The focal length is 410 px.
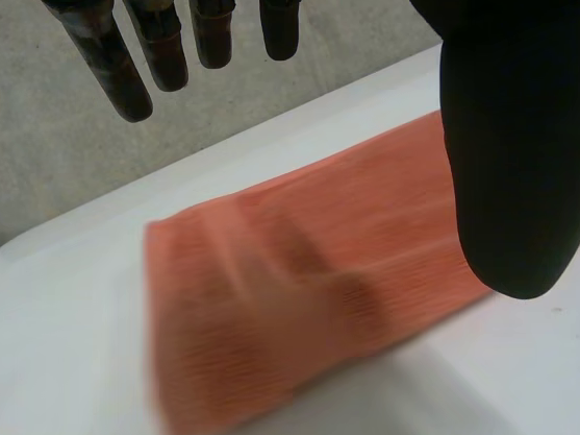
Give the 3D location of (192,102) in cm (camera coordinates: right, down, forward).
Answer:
(-15.2, -17.8, 63.1)

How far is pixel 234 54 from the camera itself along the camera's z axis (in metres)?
0.625

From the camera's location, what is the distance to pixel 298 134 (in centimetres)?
55.6

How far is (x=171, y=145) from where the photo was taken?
0.643 m

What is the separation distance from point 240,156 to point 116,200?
0.633 feet

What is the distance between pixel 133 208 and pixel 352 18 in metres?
0.458

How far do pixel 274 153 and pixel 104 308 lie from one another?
26.8 centimetres

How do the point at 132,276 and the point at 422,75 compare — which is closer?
the point at 132,276

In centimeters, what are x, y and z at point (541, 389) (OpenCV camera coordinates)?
(11.6, 7.9, 18.7)

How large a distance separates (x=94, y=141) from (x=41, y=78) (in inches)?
4.16

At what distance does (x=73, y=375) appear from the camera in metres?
0.302

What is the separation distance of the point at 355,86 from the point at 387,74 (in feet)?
0.177

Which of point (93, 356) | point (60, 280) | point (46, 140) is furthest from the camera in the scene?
point (46, 140)

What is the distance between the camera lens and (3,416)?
0.950 ft

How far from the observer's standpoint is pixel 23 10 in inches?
20.90

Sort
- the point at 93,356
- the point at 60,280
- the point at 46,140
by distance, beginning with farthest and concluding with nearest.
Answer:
the point at 46,140, the point at 60,280, the point at 93,356

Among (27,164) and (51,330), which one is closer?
(51,330)

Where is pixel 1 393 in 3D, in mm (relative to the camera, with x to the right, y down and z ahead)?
(-216, 132, 307)

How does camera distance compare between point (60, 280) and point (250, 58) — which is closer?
point (60, 280)

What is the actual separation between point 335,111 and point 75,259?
38.7cm

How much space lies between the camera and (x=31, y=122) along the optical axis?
577mm

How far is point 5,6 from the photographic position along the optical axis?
0.524 m

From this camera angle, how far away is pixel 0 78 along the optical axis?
1.801 feet
